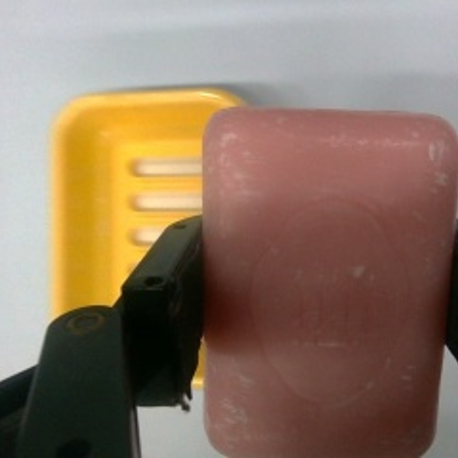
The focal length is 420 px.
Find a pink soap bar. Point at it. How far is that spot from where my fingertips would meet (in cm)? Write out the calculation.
Where the fingertips would meet: pixel (312, 252), depth ≈ 11.2 cm
Pink soap bar: pixel (329, 195), depth ≈ 7.0 cm
Forward = object depth - fingertip depth = 7.0 - 11.2 = -4.2 cm
Right of the fingertips ≈ -0.1 cm
Down from the fingertips ≈ -1.2 cm
Distance = √(forward² + right² + down²) = √((-4.2)² + (-0.1)² + (-1.2)²) = 4.4 cm
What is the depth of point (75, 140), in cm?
19.1
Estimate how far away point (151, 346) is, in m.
0.067
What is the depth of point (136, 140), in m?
0.205
